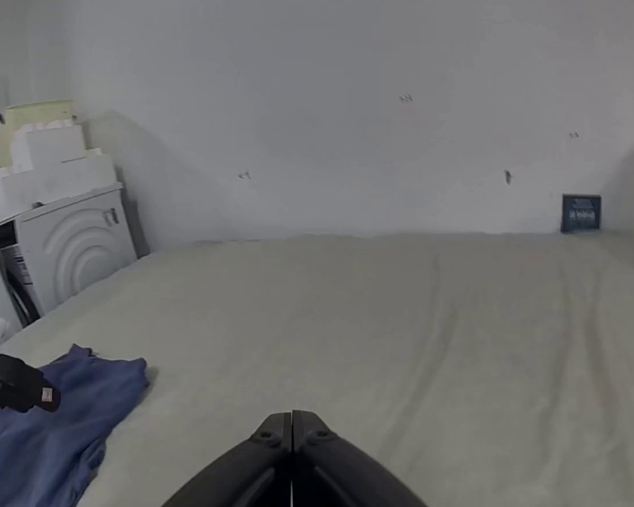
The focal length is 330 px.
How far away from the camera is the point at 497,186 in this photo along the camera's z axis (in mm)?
1036

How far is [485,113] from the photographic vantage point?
3.178ft

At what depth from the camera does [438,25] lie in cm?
90.4

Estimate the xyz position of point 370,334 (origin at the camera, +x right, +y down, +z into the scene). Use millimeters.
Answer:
(90, 134, 531)

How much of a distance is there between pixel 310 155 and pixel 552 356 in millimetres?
1007

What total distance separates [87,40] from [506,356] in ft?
7.002

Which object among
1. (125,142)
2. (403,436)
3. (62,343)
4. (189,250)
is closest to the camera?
(403,436)

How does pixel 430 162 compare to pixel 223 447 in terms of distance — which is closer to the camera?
pixel 223 447

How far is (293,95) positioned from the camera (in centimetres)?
112.0

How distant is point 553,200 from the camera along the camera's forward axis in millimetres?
987

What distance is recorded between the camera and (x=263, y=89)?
44.80 inches

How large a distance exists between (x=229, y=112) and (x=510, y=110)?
1039mm

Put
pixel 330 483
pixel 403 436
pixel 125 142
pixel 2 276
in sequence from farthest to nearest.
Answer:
1. pixel 125 142
2. pixel 2 276
3. pixel 403 436
4. pixel 330 483

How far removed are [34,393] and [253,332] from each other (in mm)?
389

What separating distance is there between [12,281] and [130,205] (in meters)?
0.740

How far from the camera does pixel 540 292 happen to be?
0.570m

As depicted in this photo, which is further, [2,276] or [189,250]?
[189,250]

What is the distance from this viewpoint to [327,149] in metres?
1.155

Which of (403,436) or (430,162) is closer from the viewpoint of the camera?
(403,436)

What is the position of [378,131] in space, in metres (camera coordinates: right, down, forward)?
(0.219, -0.425, 1.087)

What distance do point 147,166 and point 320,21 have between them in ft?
3.255

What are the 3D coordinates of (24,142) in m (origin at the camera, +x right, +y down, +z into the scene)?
(-1.088, -0.459, 0.861)

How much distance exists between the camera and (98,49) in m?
1.231
